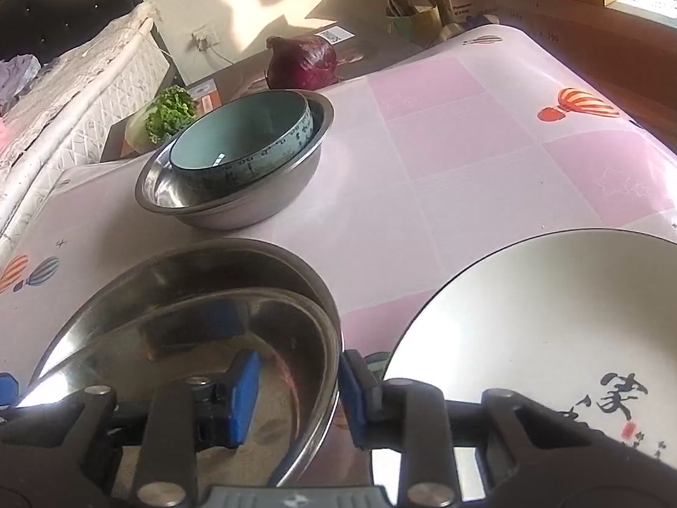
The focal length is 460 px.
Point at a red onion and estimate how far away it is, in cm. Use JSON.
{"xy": [304, 63], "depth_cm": 55.5}
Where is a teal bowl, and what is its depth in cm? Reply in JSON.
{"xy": [257, 132], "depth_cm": 37.7}
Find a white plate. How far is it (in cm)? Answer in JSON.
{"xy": [617, 328], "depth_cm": 16.9}
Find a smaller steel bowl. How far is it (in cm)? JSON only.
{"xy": [161, 193], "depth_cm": 36.1}
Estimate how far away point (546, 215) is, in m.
0.249
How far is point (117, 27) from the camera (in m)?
1.392
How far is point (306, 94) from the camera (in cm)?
37.6
